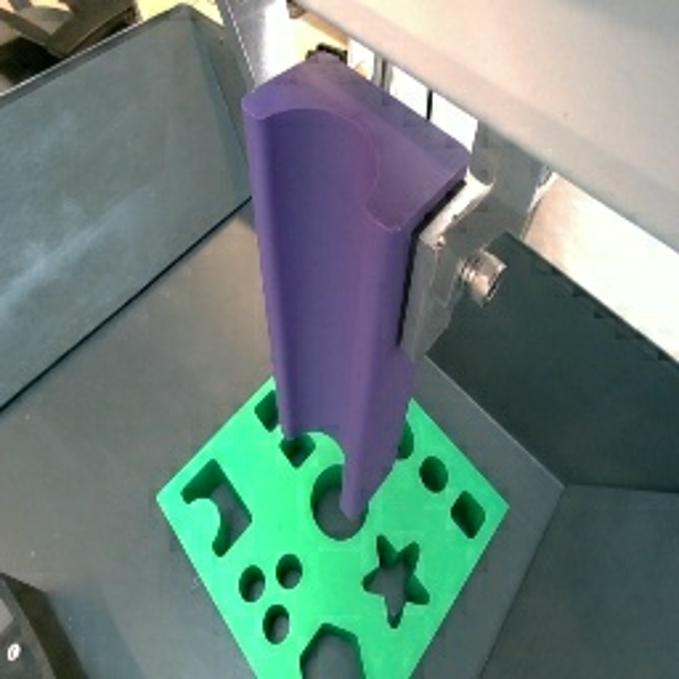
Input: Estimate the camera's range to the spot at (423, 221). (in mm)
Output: 105 mm
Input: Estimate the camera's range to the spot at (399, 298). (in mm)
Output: 116 mm
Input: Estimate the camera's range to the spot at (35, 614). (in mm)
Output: 340 mm
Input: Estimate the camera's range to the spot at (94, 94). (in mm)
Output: 503 mm
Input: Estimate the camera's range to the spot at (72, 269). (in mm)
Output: 490 mm
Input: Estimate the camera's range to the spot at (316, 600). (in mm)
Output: 340 mm
